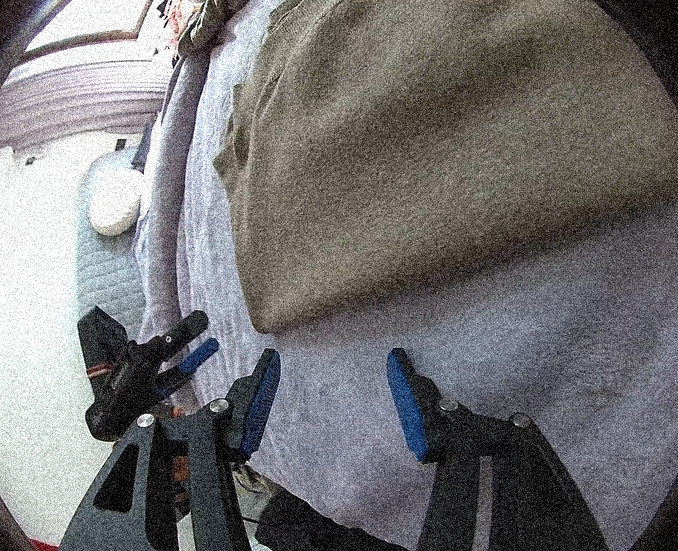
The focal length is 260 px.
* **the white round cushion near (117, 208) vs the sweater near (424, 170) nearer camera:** the sweater
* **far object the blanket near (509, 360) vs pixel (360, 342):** pixel (360, 342)
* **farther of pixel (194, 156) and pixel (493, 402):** pixel (194, 156)
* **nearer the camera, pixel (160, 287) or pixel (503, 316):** pixel (503, 316)
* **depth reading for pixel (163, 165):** 43.0 cm
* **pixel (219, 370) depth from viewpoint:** 40.0 cm
